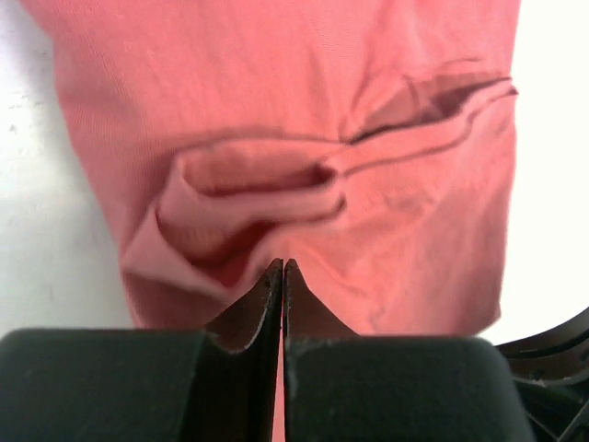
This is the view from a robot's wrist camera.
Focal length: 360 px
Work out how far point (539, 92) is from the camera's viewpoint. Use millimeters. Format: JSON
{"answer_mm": 259}
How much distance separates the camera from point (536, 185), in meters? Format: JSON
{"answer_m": 0.303}
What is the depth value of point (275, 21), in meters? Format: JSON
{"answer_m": 0.130}
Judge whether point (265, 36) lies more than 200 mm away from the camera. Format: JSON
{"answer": false}
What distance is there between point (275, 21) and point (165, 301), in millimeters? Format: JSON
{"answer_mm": 110}
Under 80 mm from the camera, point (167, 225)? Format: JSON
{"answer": false}
